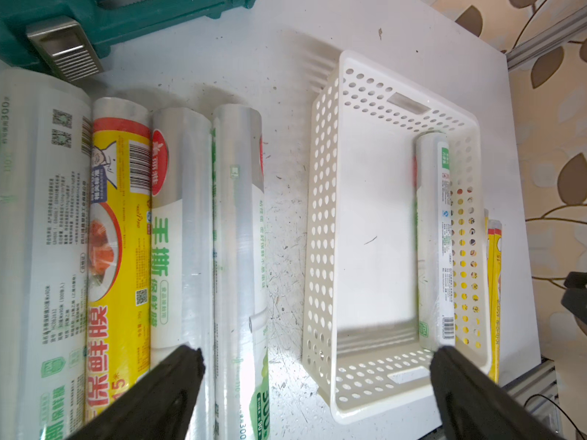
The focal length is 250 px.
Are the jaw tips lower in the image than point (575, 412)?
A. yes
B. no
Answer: B
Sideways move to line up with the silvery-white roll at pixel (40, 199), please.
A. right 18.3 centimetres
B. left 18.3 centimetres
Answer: B
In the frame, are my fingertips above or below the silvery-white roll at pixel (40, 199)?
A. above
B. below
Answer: B
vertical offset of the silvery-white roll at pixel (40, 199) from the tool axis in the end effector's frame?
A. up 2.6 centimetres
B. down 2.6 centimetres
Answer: A
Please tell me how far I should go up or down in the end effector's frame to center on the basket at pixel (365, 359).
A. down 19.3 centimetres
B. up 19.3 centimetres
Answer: A
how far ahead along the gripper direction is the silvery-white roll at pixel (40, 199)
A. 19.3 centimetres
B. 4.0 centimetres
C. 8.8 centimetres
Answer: C
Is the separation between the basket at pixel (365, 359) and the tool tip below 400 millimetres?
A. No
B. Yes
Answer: B
